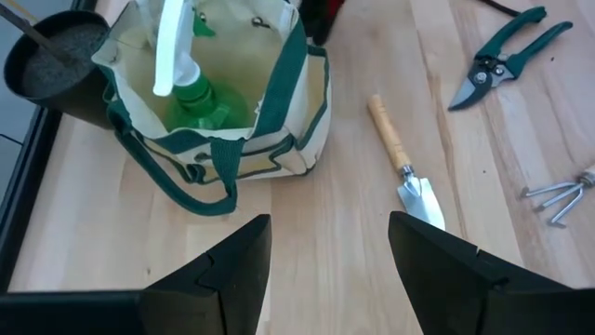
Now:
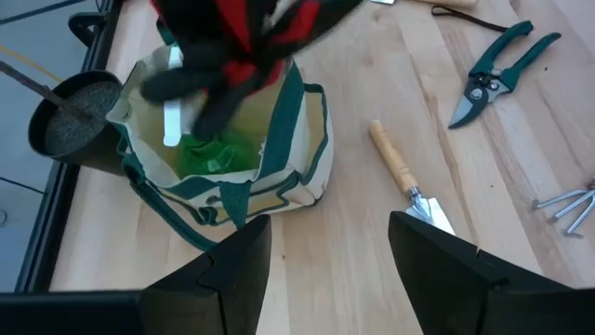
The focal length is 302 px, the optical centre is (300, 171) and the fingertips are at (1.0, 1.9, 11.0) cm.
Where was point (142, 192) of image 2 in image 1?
[127, 143]
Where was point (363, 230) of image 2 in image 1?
[353, 206]
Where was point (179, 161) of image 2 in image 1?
[169, 114]
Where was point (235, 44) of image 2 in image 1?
out of view
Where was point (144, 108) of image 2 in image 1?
[134, 53]
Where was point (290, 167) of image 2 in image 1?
[286, 129]
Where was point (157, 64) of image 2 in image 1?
[151, 7]
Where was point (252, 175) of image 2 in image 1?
[246, 133]
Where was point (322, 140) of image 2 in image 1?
[321, 105]
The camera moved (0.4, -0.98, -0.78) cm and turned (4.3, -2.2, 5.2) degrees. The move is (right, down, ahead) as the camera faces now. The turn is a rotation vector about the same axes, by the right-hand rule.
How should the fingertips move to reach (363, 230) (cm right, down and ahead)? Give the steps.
Same point in image 1: (353, 206)
Lens distortion: small
Corrected for the turn = (353, 206) rotated by (-4.3, 2.2, -5.2) degrees = (370, 224)
Parallax in x = 370 - 363 = 7 px, too small to triangulate
Depth ~ 30.8 cm
Right of the camera = (x - centre x) * depth / focal length = (363 - 300) * 30.8 / 302 = 6.4 cm
Down from the camera = (y - centre y) * depth / focal length = (230 - 171) * 30.8 / 302 = 6.0 cm
Offset = (right, down, depth) - fingertips = (6.4, 6.0, 30.8) - (1.0, 1.9, 11.0) = (5.4, 4.1, 19.8) cm
Would closing now pinch that exact spot? no
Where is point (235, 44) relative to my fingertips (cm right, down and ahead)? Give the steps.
Same point in image 1: out of view, so can't triangulate
Depth ~ 16.8 cm
Right of the camera = (x - centre x) * depth / focal length = (235 - 300) * 16.8 / 302 = -3.6 cm
Down from the camera = (y - centre y) * depth / focal length = (44 - 171) * 16.8 / 302 = -7.1 cm
Offset = (right, down, depth) - fingertips = (-3.6, -7.1, 16.8) - (1.0, 1.9, 11.0) = (-4.6, -9.0, 5.8) cm
Would closing now pinch that exact spot? no
